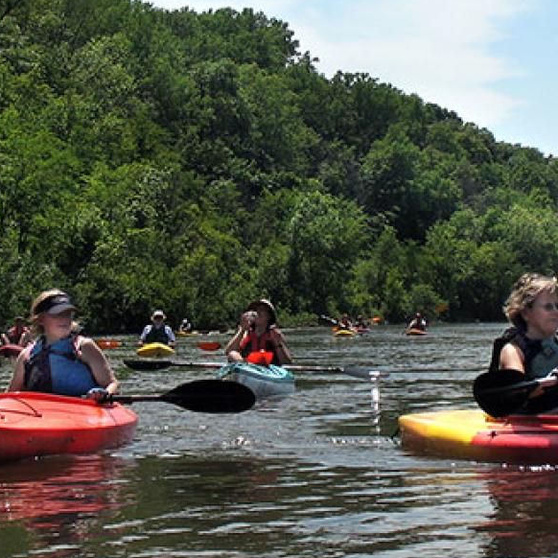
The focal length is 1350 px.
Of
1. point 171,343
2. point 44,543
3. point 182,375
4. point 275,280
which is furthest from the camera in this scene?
point 275,280

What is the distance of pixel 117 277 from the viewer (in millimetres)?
50635

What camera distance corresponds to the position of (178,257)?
5951 centimetres

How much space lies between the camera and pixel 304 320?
66.9m

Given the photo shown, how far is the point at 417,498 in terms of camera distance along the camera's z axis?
25.5ft

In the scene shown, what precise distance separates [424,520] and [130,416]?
4.24 meters

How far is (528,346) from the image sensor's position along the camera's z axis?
923 centimetres

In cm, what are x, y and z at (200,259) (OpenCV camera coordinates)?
(-342, -86, 5894)

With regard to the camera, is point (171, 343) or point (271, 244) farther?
point (271, 244)

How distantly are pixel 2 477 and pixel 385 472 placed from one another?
2.55 meters

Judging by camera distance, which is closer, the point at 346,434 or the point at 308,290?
the point at 346,434

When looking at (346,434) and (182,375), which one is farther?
(182,375)

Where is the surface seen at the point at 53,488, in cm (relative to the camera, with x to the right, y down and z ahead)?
(-141, 131, 839)

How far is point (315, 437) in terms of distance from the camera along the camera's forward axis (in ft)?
37.5

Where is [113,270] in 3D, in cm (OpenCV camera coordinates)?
(-628, -31, 5101)

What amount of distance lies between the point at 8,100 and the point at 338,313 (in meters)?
21.5

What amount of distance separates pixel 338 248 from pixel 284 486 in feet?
216

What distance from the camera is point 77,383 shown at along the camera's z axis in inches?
402

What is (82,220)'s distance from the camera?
170ft

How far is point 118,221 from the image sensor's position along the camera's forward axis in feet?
187

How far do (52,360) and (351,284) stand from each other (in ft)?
224

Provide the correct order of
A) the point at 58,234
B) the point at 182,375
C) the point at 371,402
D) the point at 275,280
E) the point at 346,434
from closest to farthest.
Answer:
the point at 346,434
the point at 371,402
the point at 182,375
the point at 58,234
the point at 275,280

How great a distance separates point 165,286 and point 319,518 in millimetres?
48439
